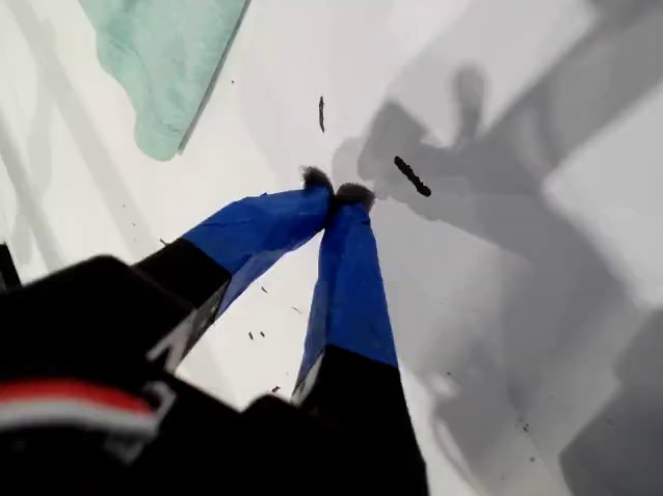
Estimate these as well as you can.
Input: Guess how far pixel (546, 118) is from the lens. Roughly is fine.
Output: approximately 5in
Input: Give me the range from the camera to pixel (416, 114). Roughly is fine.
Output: approximately 6in
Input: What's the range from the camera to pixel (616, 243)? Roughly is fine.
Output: approximately 5in
